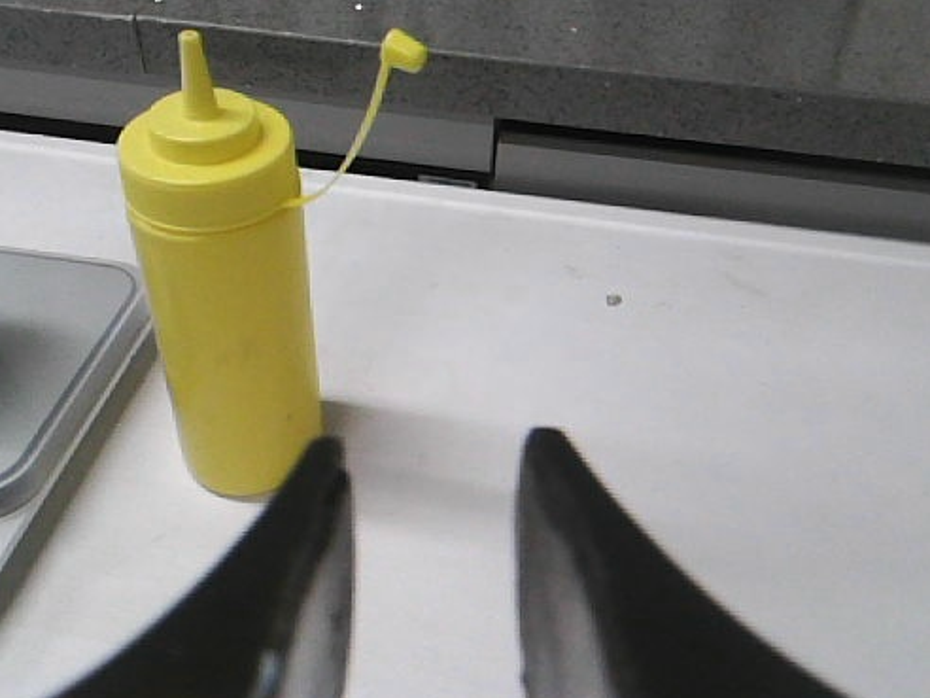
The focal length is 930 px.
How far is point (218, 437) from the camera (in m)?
0.374
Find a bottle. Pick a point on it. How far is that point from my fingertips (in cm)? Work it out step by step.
Where the fingertips would meet: at (456, 504), depth ~ 11.7 cm
Bottle: at (208, 174), depth ~ 30.5 cm
Forward = object depth - fingertip depth = 30.5 - 11.7 = 18.8 cm
Right of the fingertips ~ -7.6 cm
Down from the fingertips ~ -5.6 cm
Distance = sqrt(forward**2 + right**2 + down**2) = sqrt(18.8**2 + (-7.6)**2 + (-5.6)**2) = 21.0 cm
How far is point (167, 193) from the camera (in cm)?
30.2
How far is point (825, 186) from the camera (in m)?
0.559
